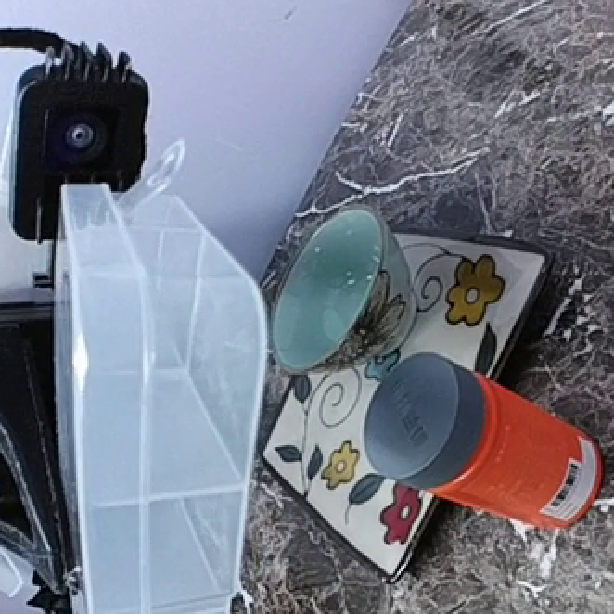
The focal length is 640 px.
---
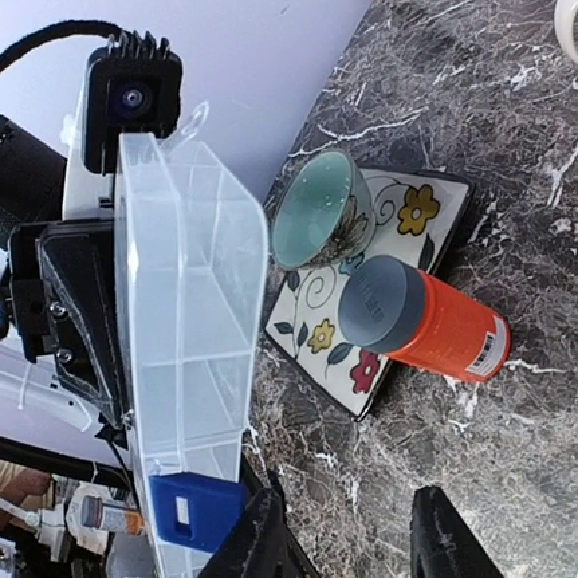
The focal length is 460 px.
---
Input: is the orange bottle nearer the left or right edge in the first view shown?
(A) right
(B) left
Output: A
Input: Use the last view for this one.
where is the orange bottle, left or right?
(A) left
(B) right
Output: B
